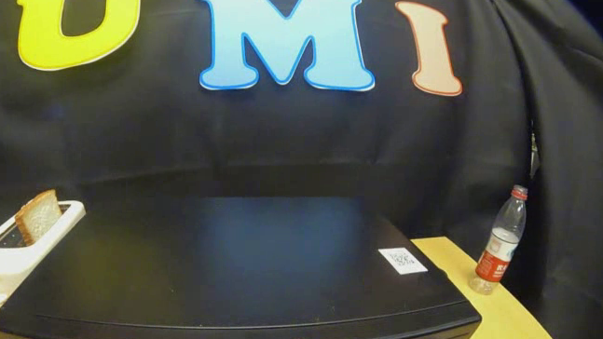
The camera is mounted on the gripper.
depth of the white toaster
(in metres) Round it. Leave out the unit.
0.19

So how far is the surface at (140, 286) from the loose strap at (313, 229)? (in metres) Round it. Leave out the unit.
No loose strap in this image

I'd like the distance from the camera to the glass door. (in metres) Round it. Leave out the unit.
Not visible

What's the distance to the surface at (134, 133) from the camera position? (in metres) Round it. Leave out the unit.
0.48

